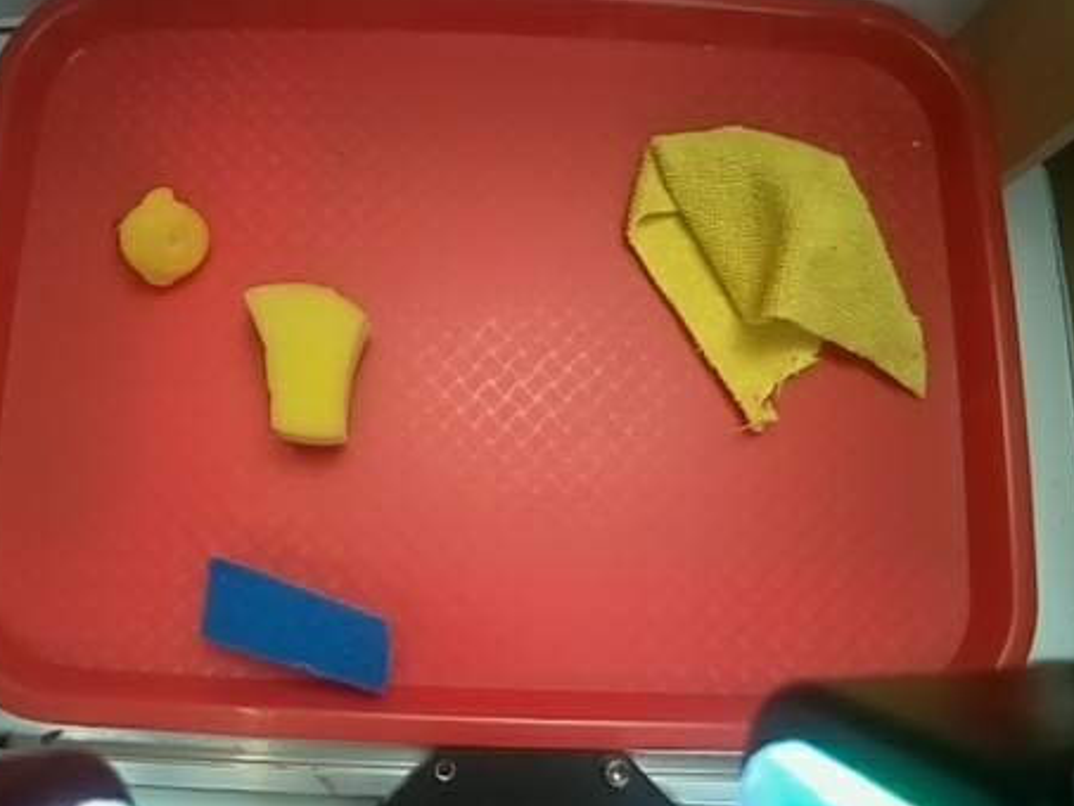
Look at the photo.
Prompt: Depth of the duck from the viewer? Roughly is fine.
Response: It's 0.30 metres away.

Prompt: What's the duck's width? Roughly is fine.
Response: About 0.03 metres across.

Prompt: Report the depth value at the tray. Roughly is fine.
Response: Roughly 0.29 metres from the viewpoint.

